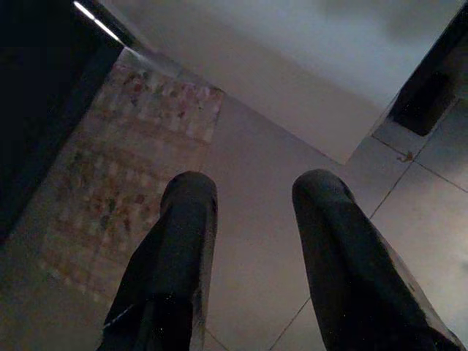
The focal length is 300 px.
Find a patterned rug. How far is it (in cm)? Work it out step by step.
Location: (147, 127)
Edges: (58, 278), (178, 81)
Size in the image = sqrt((178 - 58)^2 + (278 - 81)^2) = 231 px
Physical size: about 61.4 cm
Depth = focal length * physical size / size in the image = 300 * 61.4 / 231 = 79.7 cm
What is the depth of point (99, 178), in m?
0.786
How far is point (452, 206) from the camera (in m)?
0.559
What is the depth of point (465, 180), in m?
0.559
